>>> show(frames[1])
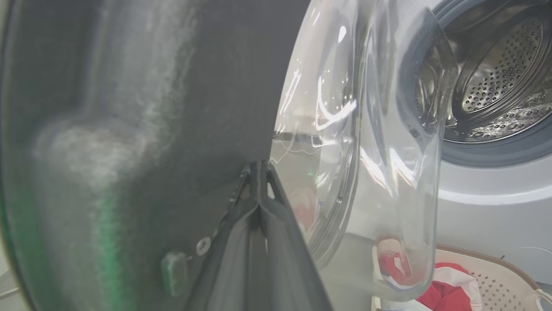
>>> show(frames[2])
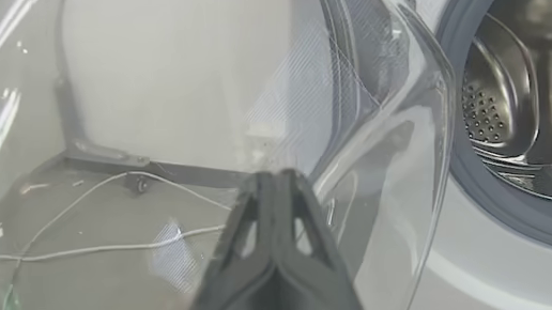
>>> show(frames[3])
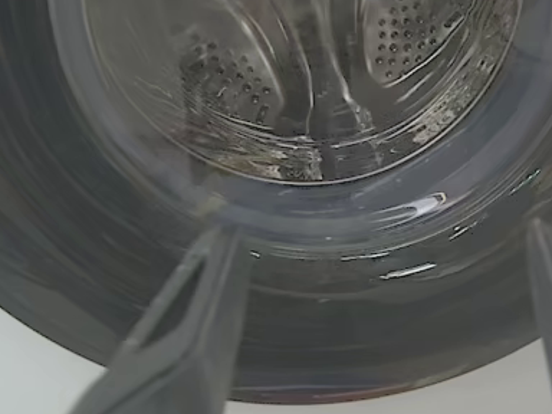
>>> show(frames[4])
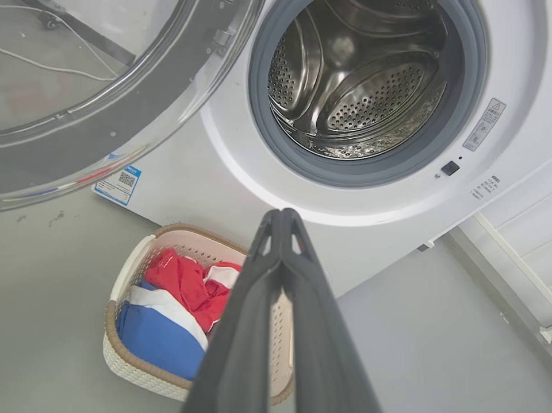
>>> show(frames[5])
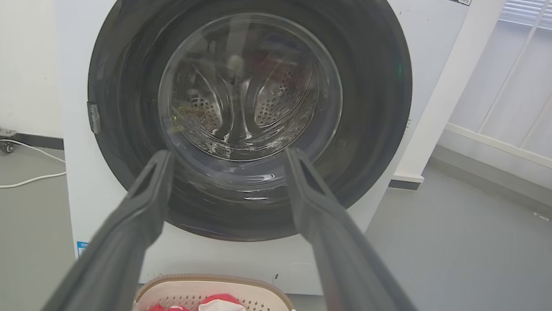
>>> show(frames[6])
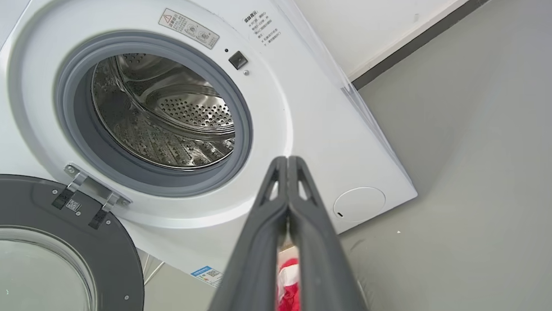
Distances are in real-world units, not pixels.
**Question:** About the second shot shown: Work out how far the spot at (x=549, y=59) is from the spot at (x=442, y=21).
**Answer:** roughly 441 mm

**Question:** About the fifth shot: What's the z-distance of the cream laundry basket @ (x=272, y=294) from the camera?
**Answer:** Maybe 566 mm.

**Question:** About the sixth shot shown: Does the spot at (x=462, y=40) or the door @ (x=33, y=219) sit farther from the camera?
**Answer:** I'd go with the spot at (x=462, y=40).

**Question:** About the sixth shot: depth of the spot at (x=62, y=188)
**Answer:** The camera is 532 mm from the spot at (x=62, y=188).

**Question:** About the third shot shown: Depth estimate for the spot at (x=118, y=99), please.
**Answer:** 440 mm or so.

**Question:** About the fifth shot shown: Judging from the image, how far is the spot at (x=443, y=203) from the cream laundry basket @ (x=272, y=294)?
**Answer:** Around 1119 mm, point to point.

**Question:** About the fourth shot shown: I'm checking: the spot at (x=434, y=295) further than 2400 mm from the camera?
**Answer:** no

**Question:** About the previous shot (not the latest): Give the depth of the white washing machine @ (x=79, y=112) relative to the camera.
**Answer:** About 401 mm from the camera.

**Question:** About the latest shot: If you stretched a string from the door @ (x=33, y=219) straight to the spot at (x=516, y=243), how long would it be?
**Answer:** I'd say 832 mm.

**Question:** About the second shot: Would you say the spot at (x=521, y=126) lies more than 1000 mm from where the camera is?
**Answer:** no

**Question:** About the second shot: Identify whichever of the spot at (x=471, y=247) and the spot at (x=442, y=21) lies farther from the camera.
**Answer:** The spot at (x=471, y=247) lies farther out.

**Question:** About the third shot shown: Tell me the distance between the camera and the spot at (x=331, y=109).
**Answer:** It's about 470 mm away.

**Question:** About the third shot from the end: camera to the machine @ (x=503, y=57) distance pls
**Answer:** Close to 349 mm.

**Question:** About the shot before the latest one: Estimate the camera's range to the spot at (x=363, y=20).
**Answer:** Estimated at 377 mm.

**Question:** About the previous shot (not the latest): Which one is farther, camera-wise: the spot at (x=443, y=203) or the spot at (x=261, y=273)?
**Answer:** The spot at (x=443, y=203), I'd say.

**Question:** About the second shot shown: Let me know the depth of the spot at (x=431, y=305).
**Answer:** Maybe 545 mm.

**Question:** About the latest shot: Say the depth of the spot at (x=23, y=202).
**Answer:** The depth is 478 mm.

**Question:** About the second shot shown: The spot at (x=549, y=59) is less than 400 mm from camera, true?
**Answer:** no

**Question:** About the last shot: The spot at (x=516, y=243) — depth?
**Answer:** About 447 mm.

